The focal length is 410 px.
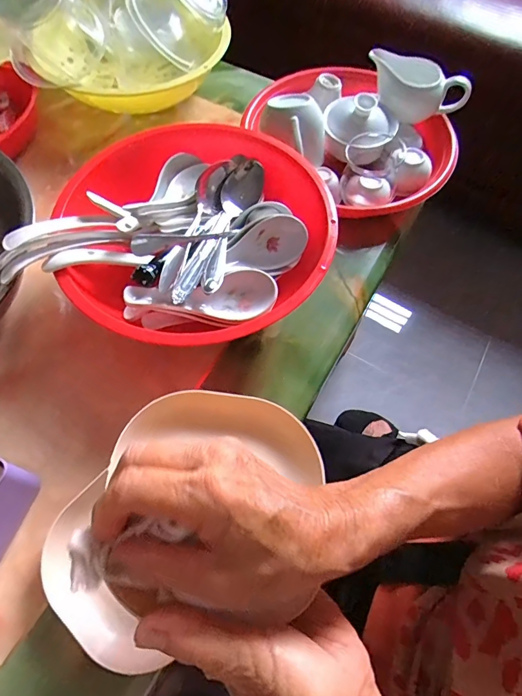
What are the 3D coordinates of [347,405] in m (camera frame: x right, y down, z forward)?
(0.181, 0.121, 0.860)

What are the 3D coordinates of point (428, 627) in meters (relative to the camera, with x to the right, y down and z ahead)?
(0.129, 0.217, 0.318)

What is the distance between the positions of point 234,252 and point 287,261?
0.169 ft

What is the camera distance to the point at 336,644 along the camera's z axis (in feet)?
0.69

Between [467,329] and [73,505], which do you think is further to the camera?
[467,329]

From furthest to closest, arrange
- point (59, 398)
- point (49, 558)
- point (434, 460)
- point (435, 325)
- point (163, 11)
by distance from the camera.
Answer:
point (435, 325), point (163, 11), point (59, 398), point (49, 558), point (434, 460)

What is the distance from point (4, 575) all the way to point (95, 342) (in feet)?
0.64

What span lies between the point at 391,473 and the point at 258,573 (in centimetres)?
10.4

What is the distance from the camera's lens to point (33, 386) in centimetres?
37.8

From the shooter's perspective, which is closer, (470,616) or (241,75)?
(470,616)

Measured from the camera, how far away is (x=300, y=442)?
0.28 m

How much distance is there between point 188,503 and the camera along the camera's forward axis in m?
0.17

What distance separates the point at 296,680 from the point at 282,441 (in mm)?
129

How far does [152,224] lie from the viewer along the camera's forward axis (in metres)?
0.37

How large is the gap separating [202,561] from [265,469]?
51mm

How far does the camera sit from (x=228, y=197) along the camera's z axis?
1.288 feet

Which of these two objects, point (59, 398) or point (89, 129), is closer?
point (59, 398)

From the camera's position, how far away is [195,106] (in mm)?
550

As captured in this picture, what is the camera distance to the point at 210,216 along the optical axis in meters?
0.40

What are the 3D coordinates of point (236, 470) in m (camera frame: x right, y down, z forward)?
(-0.011, 0.057, 0.192)

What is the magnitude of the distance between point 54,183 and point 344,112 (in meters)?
0.35

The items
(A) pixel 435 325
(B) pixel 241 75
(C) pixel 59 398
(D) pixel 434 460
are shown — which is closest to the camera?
(D) pixel 434 460

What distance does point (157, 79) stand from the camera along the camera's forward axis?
0.58 m
